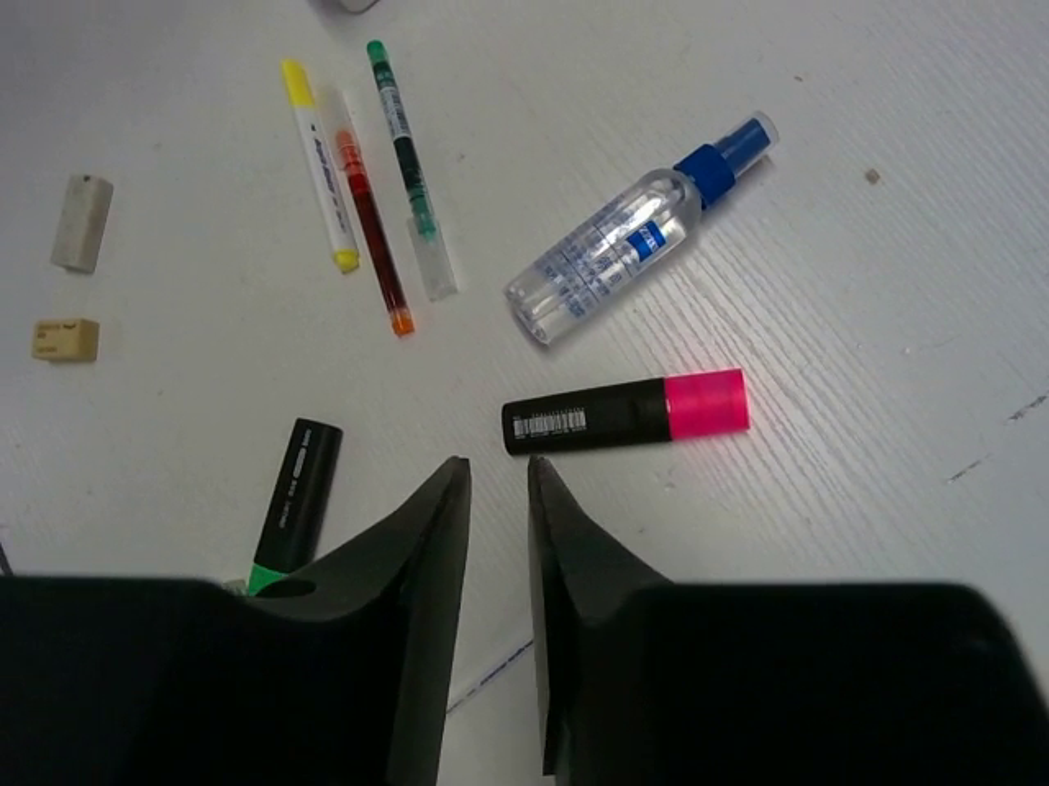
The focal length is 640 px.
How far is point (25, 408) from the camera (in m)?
0.37
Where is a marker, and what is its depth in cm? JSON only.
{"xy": [318, 156], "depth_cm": 32.9}
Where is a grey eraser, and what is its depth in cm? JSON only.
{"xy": [89, 195], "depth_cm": 36.3}
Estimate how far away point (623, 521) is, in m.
0.28
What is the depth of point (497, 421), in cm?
30.1
